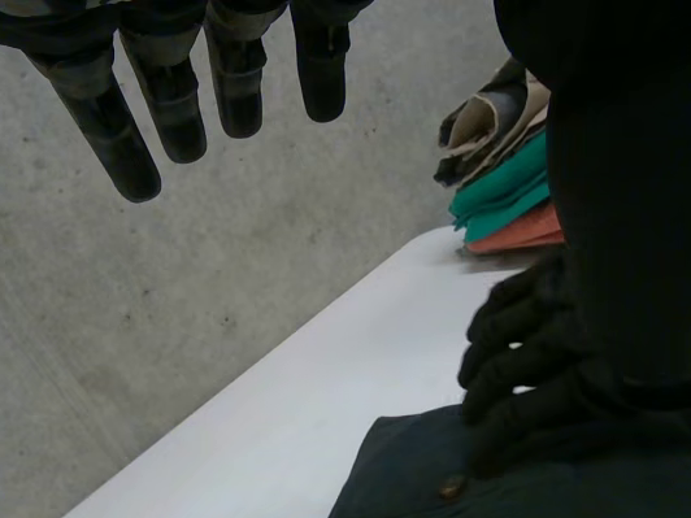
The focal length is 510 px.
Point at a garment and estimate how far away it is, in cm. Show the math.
Position in the image: (515, 187)
Edges: (493, 172), (522, 213)
Span in the image = √((522 − 493)² + (213 − 172)²) = 50 px
Actual span ≈ 5.8 cm
Depth = focal length × actual span ÷ span in the image = 510 × 5.8 ÷ 50 = 59.2 cm
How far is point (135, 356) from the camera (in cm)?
63.9
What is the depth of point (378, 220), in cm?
91.7
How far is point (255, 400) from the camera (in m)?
0.61
